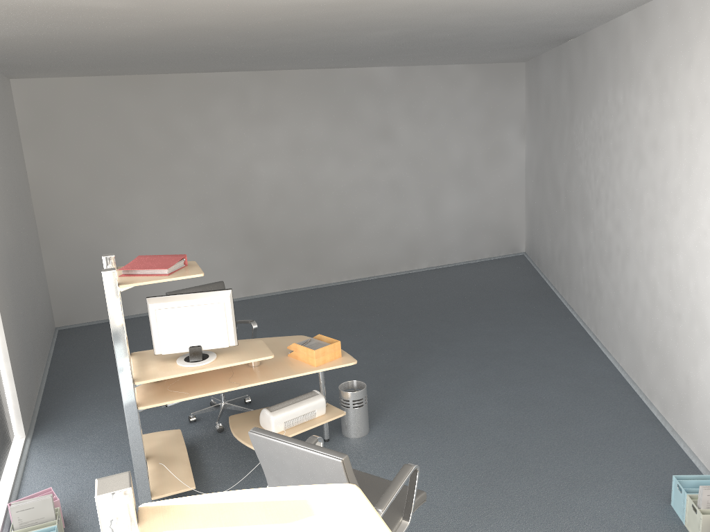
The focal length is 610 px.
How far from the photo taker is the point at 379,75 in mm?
8544

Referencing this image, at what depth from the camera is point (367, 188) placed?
8.80m

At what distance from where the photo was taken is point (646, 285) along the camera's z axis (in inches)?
187

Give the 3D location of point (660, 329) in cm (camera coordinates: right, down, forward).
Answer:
(224, 47, 451)

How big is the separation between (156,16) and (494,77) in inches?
255

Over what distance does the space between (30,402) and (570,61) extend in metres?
6.31

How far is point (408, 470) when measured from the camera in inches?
106

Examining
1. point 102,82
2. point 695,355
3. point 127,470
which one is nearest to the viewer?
point 695,355

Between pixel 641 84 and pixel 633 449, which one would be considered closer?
pixel 633 449

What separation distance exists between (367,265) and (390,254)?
405mm

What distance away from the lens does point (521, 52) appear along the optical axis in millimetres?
7803

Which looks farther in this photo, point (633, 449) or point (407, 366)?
point (407, 366)

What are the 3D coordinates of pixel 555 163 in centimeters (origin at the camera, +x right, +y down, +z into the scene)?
(249, -127, 762)

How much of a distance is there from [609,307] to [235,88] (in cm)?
519

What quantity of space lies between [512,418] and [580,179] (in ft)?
9.87

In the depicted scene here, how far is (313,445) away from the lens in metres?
2.43

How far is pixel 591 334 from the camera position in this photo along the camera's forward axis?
625cm

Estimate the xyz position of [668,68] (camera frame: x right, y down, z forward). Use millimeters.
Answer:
(2133, -1349, 4190)

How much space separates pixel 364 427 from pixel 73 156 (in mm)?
5070

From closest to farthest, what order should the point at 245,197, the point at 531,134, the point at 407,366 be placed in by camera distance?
the point at 407,366
the point at 245,197
the point at 531,134

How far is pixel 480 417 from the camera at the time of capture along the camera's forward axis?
4.74 m

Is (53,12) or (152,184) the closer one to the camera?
(53,12)

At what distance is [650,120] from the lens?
14.9 feet
